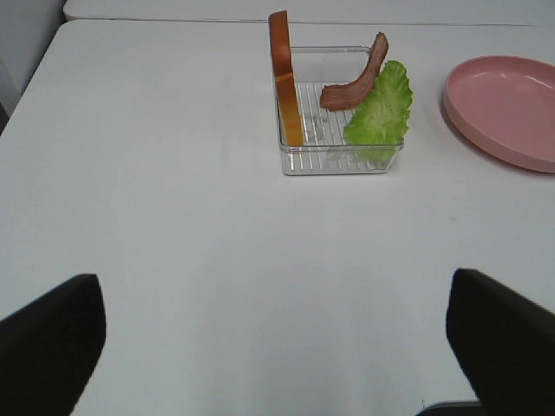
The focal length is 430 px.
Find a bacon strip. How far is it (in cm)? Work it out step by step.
Position in the image: (338, 97)
Endpoints: (328, 109), (388, 49)
Apparent size = √((388 - 328)² + (109 - 49)²) = 85 px
Physical size ≈ 10.1 cm
Distance = focal length × physical size / apparent size = 430 × 10.1 / 85 = 51.1 cm
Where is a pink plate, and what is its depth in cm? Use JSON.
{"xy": [498, 97], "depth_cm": 58.2}
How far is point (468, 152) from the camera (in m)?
0.518
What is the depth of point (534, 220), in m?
0.455
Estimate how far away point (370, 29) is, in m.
0.695
